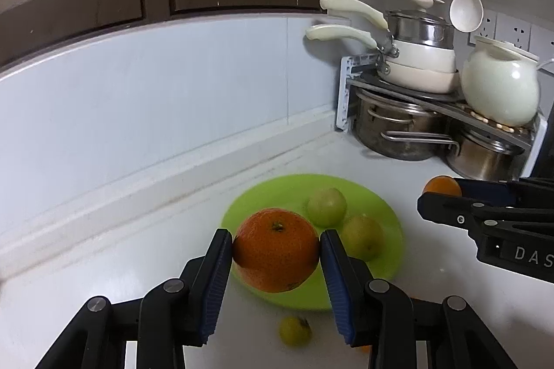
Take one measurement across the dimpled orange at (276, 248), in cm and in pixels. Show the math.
Actual size ~ 3.9 cm
Opposite edges: (276, 207), (276, 293)
Apparent size = 293 - 207 = 86 px
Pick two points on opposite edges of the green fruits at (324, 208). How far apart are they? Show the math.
Actual size ~ 5.2 cm
Opposite edges: (305, 212), (347, 205)
Apparent size = sqrt((347 - 305)**2 + (212 - 205)**2) = 43 px
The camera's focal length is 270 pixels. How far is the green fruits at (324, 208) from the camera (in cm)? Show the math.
Depth = focal length * actual size / apparent size = 270 * 5.2 / 43 = 32.7 cm
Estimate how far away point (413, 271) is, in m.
0.26
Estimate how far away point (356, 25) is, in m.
0.50
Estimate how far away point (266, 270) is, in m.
0.10
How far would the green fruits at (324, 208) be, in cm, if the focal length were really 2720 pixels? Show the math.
Depth = focal length * actual size / apparent size = 2720 * 5.2 / 43 = 328.9 cm
